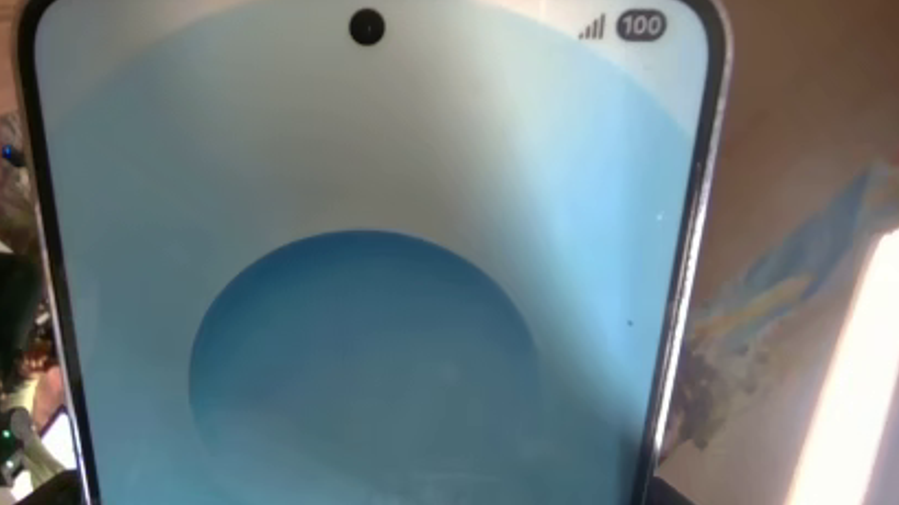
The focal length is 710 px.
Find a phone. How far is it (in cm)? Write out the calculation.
Position in the image: (369, 159)
Edge pixels: (55, 308), (685, 308)
Apparent size = 685 - 55 = 630 px
True size ≈ 7.0 cm
Distance = focal length · true size / apparent size = 710 · 7.0 / 630 = 7.9 cm
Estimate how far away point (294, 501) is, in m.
0.087
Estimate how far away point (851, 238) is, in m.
2.501
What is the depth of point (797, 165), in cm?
80.0
